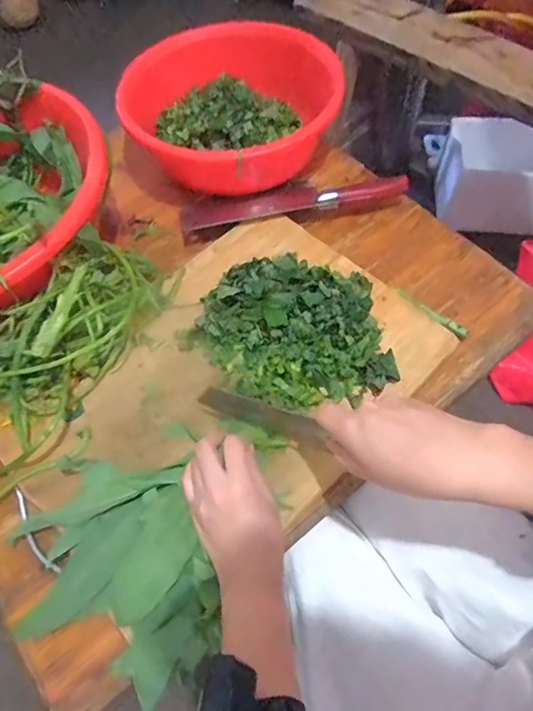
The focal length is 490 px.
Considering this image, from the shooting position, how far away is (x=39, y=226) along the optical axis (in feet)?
2.184

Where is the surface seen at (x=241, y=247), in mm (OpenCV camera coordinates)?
(-32, -139, 628)

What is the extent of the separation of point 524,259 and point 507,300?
64.1 cm

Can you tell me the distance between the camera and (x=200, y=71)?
2.678ft

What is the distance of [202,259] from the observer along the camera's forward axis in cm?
61.9

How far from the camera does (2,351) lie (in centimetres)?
50.1

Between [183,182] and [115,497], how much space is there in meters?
0.428

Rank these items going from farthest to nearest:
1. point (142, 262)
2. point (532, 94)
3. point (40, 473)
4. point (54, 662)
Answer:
point (532, 94)
point (142, 262)
point (40, 473)
point (54, 662)

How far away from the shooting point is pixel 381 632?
0.444 metres

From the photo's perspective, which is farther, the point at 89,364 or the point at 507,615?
the point at 89,364

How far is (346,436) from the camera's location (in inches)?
14.47

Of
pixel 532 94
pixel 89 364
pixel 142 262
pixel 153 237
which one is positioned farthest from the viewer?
pixel 532 94

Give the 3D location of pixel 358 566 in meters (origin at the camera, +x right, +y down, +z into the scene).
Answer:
(0.094, 0.216, 0.498)

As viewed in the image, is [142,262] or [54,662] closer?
[54,662]

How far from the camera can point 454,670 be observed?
0.417 metres

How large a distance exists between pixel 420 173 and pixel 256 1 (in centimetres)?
132.9

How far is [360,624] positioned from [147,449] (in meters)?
0.262

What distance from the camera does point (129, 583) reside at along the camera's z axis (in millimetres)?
427

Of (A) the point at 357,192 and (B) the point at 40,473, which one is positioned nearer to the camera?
(B) the point at 40,473

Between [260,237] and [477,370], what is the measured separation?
31.1 centimetres

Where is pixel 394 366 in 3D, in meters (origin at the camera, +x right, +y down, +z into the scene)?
(0.135, 0.012, 0.516)

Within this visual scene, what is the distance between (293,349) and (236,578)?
9.32 inches

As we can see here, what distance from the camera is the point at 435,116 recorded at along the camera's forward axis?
135.7 centimetres
